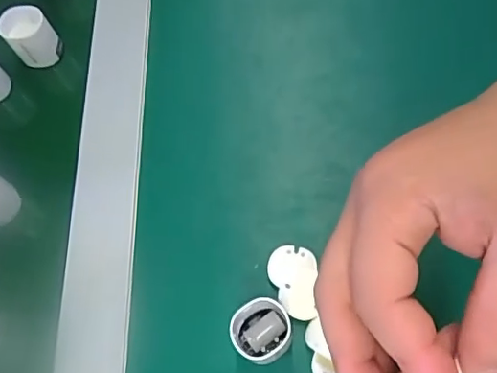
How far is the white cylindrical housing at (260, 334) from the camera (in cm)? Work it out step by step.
Endpoints: (260, 297), (260, 364)
Real span ≈ 3.6 cm
Apparent span = 364 − 297 = 67 px
Focal length ≈ 560 px
Depth = focal length × real span ÷ apparent span = 560 × 3.6 ÷ 67 = 30.1 cm
